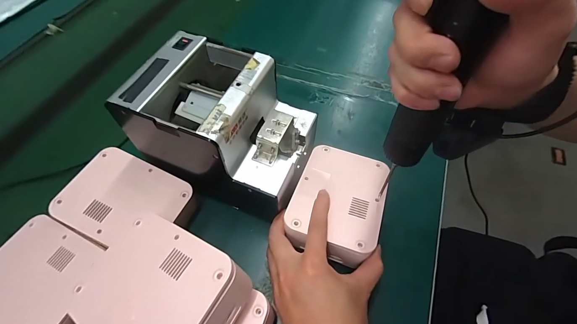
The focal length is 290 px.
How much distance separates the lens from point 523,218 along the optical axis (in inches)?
47.04

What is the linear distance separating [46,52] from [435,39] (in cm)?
78.7

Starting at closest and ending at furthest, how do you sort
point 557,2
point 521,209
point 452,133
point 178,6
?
1. point 557,2
2. point 452,133
3. point 178,6
4. point 521,209

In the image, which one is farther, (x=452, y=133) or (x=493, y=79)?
(x=452, y=133)

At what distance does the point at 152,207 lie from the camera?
0.320 m

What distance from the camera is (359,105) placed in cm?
46.7

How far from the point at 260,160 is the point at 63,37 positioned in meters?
0.643

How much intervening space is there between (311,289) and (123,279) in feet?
0.514

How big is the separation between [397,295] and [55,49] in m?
0.816

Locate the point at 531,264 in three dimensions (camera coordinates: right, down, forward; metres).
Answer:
(0.336, 0.141, 0.394)

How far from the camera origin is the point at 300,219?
0.302 m

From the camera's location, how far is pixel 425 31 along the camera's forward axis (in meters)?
0.159

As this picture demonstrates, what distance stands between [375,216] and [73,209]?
1.069 feet

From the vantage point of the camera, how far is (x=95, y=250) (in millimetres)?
282

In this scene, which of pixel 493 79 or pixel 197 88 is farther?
pixel 197 88

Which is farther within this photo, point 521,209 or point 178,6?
point 521,209

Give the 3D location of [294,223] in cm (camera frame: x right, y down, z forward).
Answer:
(0.6, 6.4, 29.9)

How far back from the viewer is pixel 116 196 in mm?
322

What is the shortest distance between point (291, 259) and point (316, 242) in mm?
28

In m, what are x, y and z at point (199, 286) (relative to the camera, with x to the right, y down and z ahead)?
(-0.066, 0.092, 0.211)

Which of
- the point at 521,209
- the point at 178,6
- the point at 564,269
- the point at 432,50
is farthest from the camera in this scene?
the point at 521,209

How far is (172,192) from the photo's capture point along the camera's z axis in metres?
0.331

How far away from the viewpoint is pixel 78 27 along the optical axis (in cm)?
65.5
